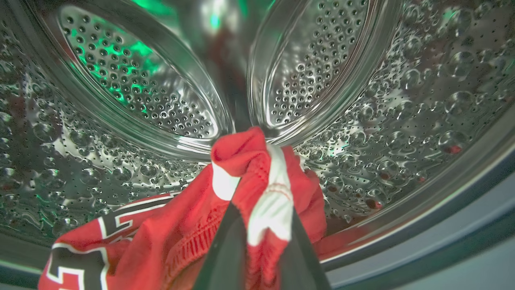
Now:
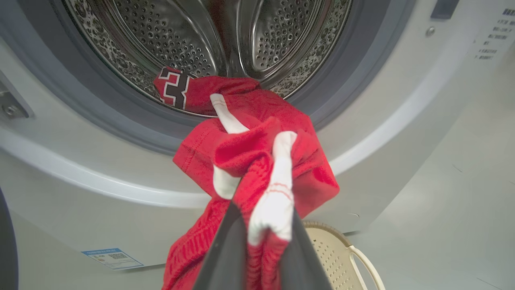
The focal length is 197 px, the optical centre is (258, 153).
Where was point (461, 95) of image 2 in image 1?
out of view
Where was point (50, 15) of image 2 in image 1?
out of view
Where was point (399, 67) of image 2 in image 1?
out of view
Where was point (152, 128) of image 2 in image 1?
out of view
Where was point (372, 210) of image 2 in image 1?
out of view
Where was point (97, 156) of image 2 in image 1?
out of view
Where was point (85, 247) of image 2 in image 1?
out of view
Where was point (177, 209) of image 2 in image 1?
out of view
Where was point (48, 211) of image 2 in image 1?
out of view
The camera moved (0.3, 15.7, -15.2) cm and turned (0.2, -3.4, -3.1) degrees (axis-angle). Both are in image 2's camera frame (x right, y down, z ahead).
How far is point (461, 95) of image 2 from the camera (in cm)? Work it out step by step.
Same point in image 1: out of view, so can't triangulate
Depth ≈ 18.8 cm
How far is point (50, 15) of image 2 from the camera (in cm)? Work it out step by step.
Same point in image 1: out of view, so can't triangulate
Depth ≈ 14.2 cm
